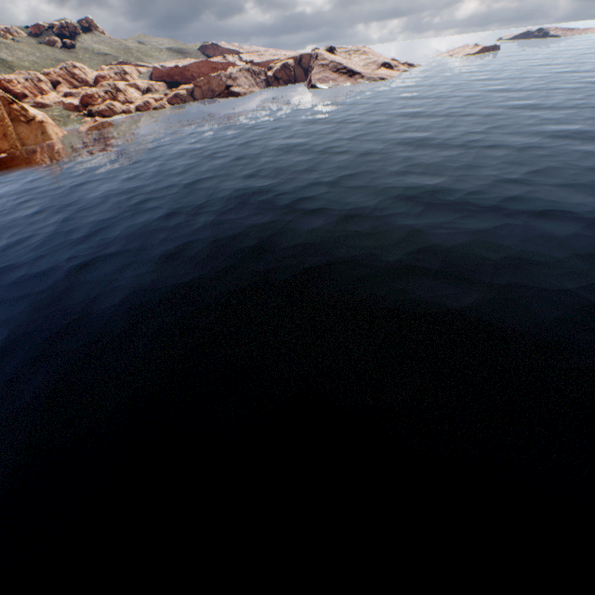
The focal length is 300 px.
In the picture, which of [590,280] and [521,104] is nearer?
[590,280]

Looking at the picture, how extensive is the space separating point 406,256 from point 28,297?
3009 cm

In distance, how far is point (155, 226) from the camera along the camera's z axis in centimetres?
3169

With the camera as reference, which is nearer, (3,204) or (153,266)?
(153,266)

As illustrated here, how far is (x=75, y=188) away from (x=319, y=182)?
37367 mm

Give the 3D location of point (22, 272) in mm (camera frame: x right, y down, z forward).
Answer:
(-24918, -2235, 26984)

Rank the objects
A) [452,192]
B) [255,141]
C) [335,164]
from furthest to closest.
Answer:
[255,141] > [335,164] > [452,192]

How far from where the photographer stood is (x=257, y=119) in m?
72.7

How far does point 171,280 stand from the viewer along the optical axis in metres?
23.5

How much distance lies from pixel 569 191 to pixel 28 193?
226ft

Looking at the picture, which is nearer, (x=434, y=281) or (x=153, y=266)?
(x=434, y=281)

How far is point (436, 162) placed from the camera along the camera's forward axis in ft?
123

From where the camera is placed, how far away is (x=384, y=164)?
39094mm

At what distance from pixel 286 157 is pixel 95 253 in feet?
99.5

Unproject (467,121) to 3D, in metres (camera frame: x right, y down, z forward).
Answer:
(29.18, -30.29, 51.16)

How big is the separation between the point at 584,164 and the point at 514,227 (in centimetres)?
1807

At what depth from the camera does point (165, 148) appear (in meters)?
59.3

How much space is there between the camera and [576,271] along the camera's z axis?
19516 mm

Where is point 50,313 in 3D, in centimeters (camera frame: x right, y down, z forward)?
(-1820, 120, 2194)

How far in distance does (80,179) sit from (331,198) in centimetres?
4284

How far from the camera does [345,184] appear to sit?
35.1 meters

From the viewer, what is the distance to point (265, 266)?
2377 cm

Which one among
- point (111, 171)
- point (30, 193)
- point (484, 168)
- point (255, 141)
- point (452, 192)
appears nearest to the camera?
point (452, 192)
